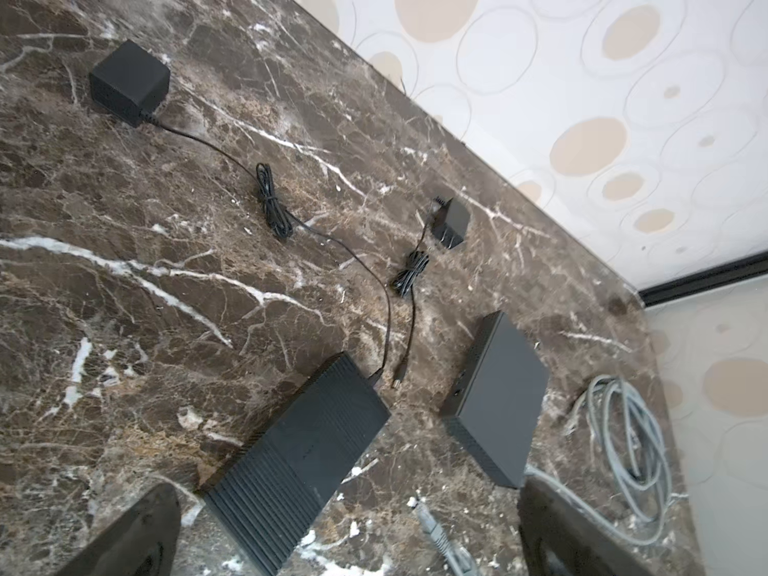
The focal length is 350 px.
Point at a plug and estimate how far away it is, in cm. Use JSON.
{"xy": [132, 78], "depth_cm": 26.4}
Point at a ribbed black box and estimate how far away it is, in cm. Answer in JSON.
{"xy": [268, 498], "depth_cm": 22.3}
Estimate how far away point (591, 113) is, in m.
0.520
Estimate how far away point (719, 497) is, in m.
0.606
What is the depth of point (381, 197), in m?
0.407
